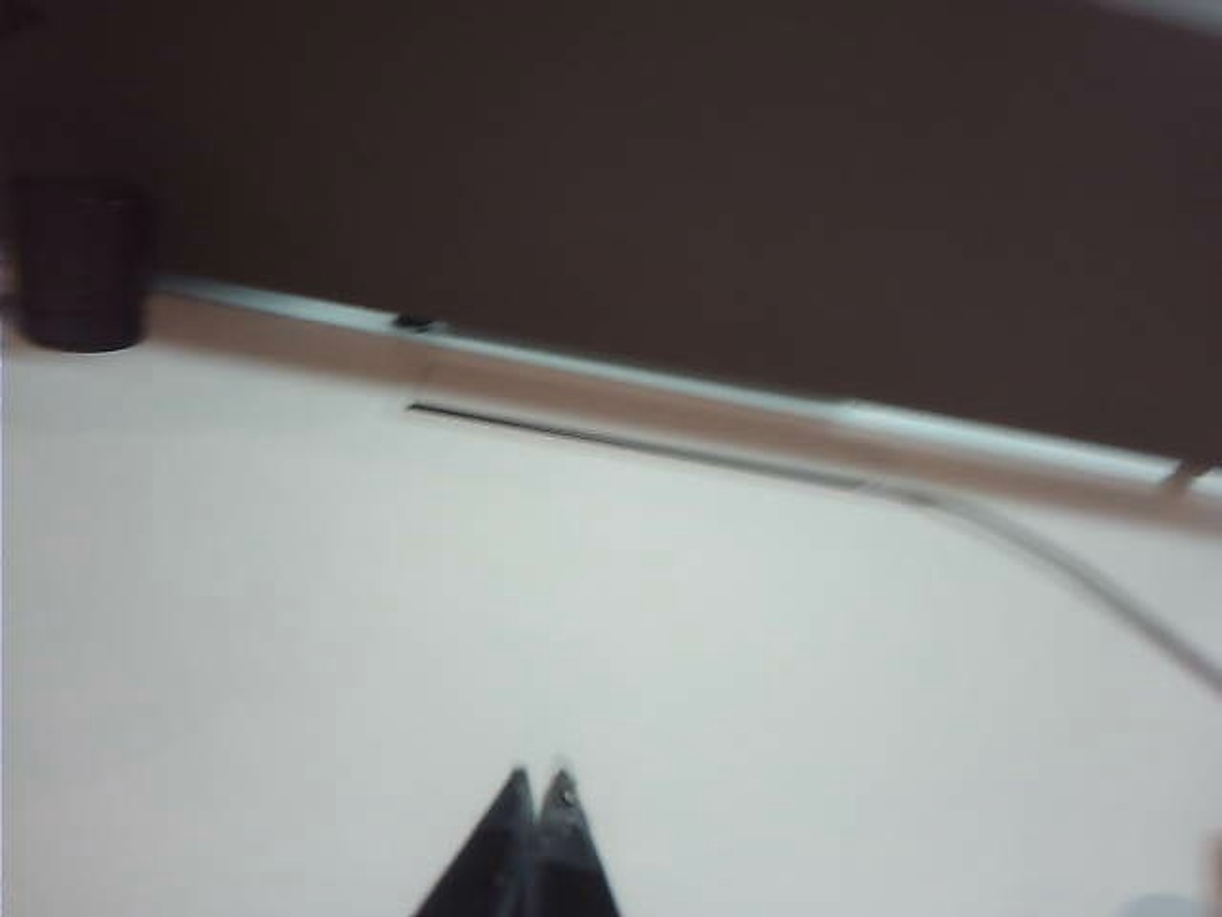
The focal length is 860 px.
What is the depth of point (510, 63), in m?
0.57
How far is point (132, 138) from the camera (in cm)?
59.7
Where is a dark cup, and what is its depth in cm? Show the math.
Position in the image: (83, 237)
Endpoints: (81, 178), (81, 350)
Size in pixels = 350 - 178 = 172 px
Physical size ≈ 10.9 cm
Distance = focal length × physical size / size in pixels = 860 × 10.9 / 172 = 54.5 cm
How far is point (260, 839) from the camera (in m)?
0.26
